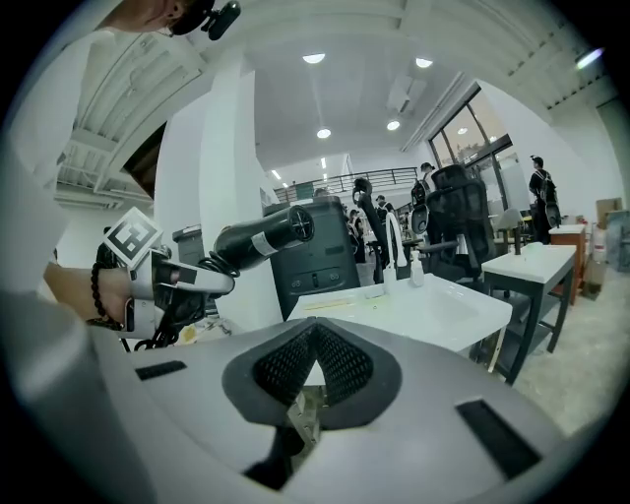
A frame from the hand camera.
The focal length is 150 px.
Of the spot at (258, 236) and the spot at (289, 131), the one with the larger depth is the spot at (289, 131).
Comparing how far the spot at (326, 266) and the spot at (283, 130) are from the camera, the nearer is the spot at (326, 266).
The z-distance from the camera to the spot at (438, 148) is 4.43 m.
The distance from the camera to the spot at (286, 184) comes out to 6.55 m.
The z-distance from the camera to the spot at (383, 238) is 0.87 m.
As the crow flies, the spot at (326, 266) to the spot at (283, 130) is 5.93 m.
